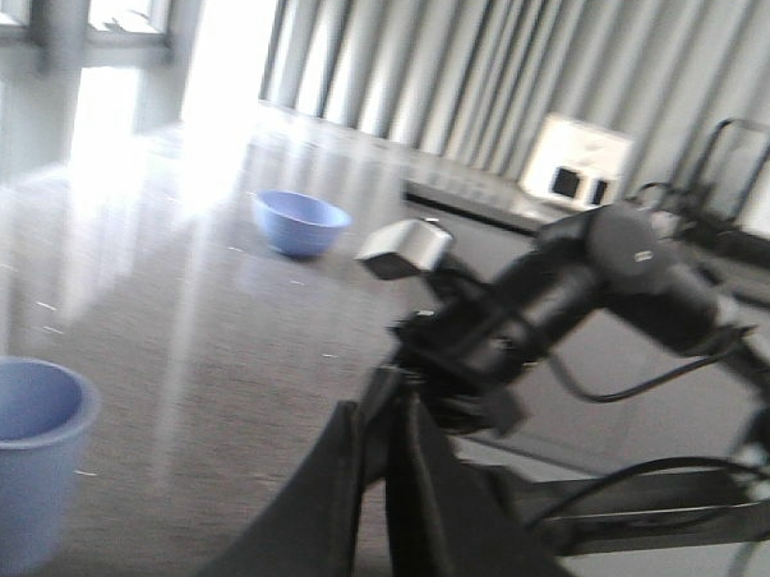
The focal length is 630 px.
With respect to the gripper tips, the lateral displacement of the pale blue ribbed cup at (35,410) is 21.3 centimetres left.
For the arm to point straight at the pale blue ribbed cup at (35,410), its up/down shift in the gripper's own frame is 15.3 centimetres down.
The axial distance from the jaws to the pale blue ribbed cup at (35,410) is 24.9 centimetres.
